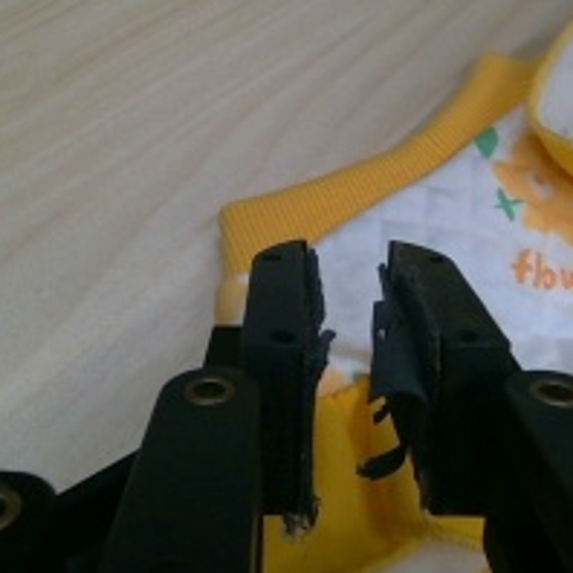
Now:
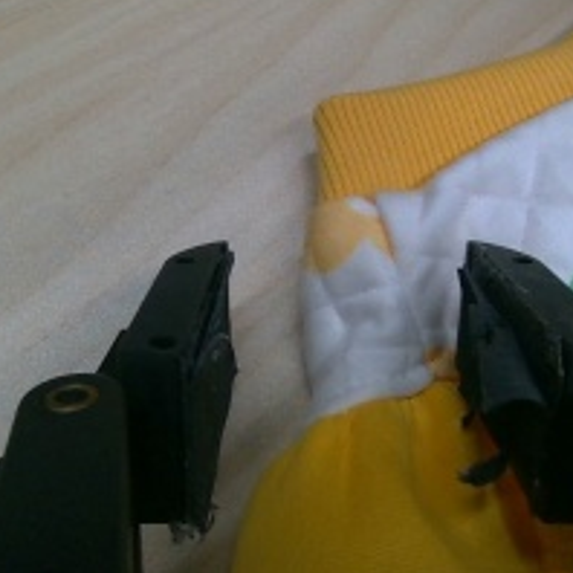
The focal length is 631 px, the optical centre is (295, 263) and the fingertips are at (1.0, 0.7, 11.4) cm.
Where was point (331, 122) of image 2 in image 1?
[229, 222]
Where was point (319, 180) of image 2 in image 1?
[225, 266]
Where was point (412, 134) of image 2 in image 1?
[289, 223]
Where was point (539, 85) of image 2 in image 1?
[382, 179]
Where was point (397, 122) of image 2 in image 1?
[279, 216]
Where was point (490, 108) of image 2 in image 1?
[347, 199]
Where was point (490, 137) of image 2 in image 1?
[345, 220]
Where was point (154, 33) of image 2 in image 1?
[99, 156]
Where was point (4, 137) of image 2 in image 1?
out of view
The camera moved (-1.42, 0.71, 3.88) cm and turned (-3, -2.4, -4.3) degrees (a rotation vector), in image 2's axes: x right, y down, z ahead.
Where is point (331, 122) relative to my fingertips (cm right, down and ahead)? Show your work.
Same point in image 1: (229, 222)
Lens distortion: small
With the camera's turn undone = (229, 222) rotated by (3, 2.4, 4.3) degrees = (260, 185)
Parallax in x = 260 − 331 = -71 px
Pixels from centre = 260 − 295 = -35 px
Depth = (focal length × move right − pixels from centre × move ahead) / parallax = (631 × (-1.42) − (-35) × 3.88) / (-71) = (-896.02 − (-135.8)) / (-71) = -760.22 / (-71) = 10.7 cm
Right of the camera = (x − centre x) × depth / focal length = (331 − 295) × 10.7 / 631 = 0.6 cm
Down from the camera = (y − centre y) × depth / focal length = (122 − 263) × 10.7 / 631 = -2.4 cm
Offset = (right, down, depth) − fingertips = (0.6, -2.4, 10.7) − (1.0, 0.7, 11.4) = (-0.4, -3.1, -0.7) cm
Between the fingers? no
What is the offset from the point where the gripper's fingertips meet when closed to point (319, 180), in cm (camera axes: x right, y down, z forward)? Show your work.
Same point in image 1: (225, 266)
Lens distortion: small
With the camera's turn undone = (225, 266) rotated by (3, 2.4, 4.3) degrees = (253, 229)
Parallax in x = 253 − 319 = -66 px
Pixels from centre = 253 − 295 = -42 px
Depth = (focal length × move right − pixels from centre × move ahead) / parallax = (631 × (-1.42) − (-42) × 3.88) / (-66) = (-896.02 − (-162.96)) / (-66) = -733.06 / (-66) = 11.1 cm
Right of the camera = (x − centre x) × depth / focal length = (319 − 295) × 11.1 / 631 = 0.4 cm
Down from the camera = (y − centre y) × depth / focal length = (180 − 263) × 11.1 / 631 = -1.5 cm
Offset = (right, down, depth) − fingertips = (0.4, -1.5, 11.1) − (1.0, 0.7, 11.4) = (-0.6, -2.2, -0.3) cm
Between the fingers? no
